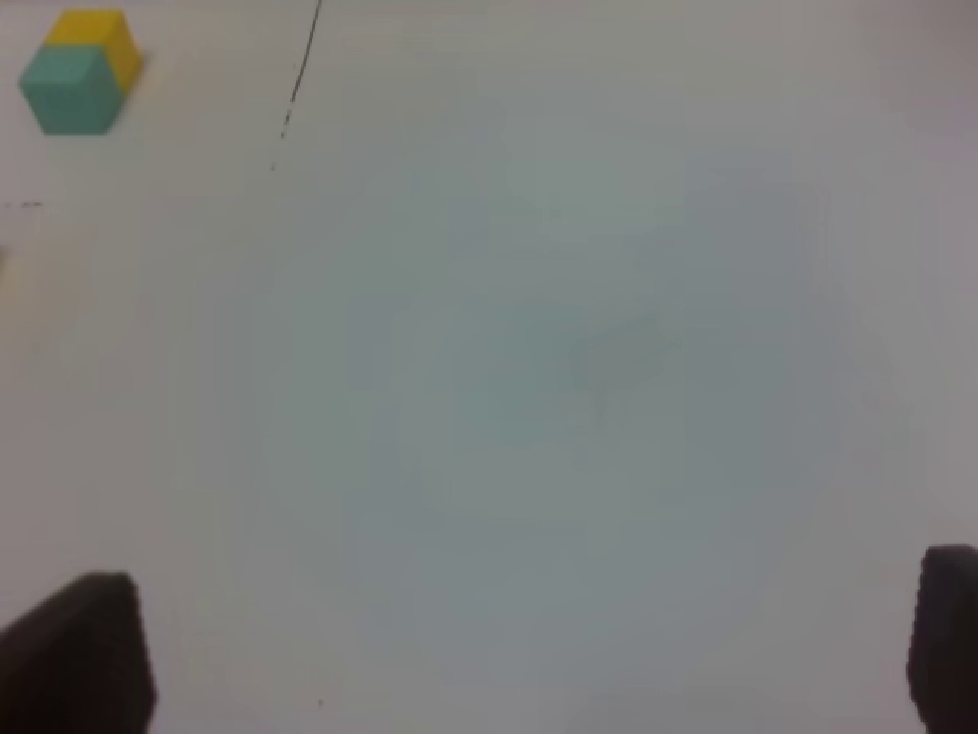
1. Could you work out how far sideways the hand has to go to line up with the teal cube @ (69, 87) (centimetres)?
left by 20.2 centimetres
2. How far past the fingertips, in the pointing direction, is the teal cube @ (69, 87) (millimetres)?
394 millimetres
